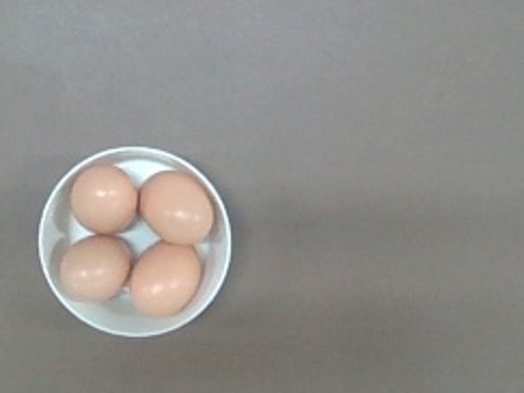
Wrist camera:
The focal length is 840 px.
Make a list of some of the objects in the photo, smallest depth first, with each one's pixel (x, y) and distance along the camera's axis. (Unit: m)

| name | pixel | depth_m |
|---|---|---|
| brown egg | [102, 197] | 0.509 |
| brown egg | [173, 204] | 0.511 |
| brown egg | [162, 281] | 0.514 |
| brown egg | [95, 268] | 0.517 |
| white bowl | [57, 229] | 0.534 |

